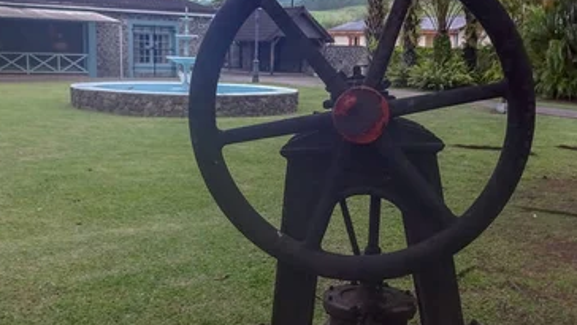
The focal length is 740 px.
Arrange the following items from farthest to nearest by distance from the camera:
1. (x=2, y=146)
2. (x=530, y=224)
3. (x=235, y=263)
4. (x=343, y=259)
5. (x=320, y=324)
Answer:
(x=2, y=146)
(x=530, y=224)
(x=235, y=263)
(x=320, y=324)
(x=343, y=259)

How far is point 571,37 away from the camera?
725 inches

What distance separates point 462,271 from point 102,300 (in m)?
2.04

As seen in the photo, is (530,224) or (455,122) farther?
(455,122)

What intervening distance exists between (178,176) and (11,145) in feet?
10.0

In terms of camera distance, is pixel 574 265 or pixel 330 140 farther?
pixel 574 265

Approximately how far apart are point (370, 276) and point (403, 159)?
1.14 feet

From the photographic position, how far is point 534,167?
8.17 m

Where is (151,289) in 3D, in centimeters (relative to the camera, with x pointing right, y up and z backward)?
(-73, -68, -400)

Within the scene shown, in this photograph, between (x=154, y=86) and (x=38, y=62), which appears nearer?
(x=154, y=86)

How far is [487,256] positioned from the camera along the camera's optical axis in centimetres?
468

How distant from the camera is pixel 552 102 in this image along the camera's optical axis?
61.6 feet

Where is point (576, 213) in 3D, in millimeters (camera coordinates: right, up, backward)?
(2354, -414, -5878)

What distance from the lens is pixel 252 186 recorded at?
6854 mm

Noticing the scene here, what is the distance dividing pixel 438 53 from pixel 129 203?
19019mm

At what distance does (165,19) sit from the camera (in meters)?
28.6

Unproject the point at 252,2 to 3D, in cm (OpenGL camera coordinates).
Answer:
(-10, 44, -203)

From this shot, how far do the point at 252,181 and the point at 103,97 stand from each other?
7727 mm

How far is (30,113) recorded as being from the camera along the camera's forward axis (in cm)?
1329

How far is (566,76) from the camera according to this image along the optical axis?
62.0ft

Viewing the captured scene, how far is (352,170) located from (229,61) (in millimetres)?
37983

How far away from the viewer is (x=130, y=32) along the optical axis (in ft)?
92.2

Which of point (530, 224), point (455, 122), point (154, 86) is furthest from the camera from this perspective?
point (154, 86)
